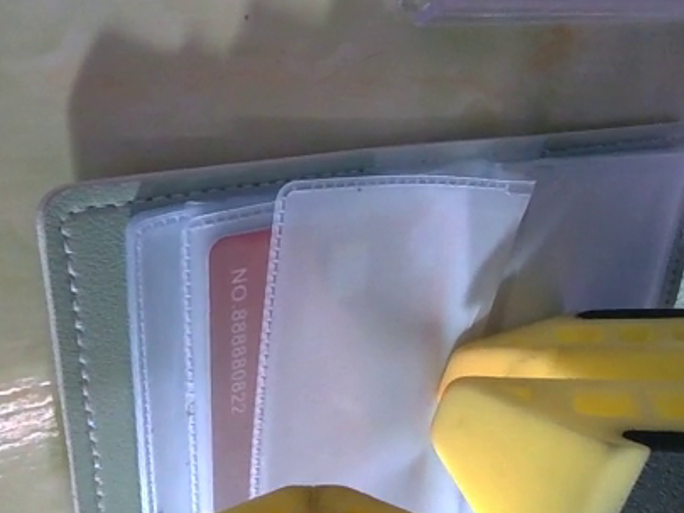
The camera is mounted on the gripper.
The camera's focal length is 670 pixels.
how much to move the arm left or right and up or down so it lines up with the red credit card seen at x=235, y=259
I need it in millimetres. 13 millimetres left, 20 millimetres up.
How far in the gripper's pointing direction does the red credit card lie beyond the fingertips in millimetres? Around 29 millimetres.
